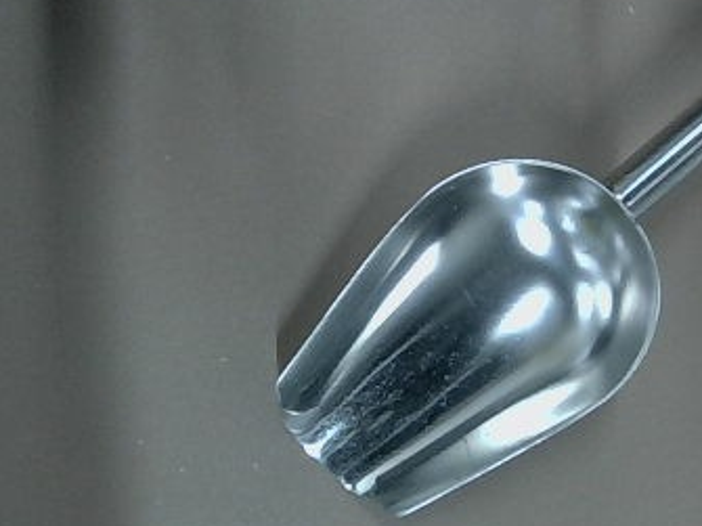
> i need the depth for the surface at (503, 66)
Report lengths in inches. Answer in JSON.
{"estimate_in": 14.1}
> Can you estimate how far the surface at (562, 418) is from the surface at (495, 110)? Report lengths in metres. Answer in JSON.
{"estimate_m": 0.116}
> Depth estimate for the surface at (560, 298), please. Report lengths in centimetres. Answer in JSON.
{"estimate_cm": 34.5}
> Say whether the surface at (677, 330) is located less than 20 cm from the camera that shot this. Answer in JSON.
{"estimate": false}
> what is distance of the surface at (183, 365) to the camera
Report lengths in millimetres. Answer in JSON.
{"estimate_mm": 362}
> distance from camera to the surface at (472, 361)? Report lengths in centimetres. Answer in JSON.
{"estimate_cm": 35.1}
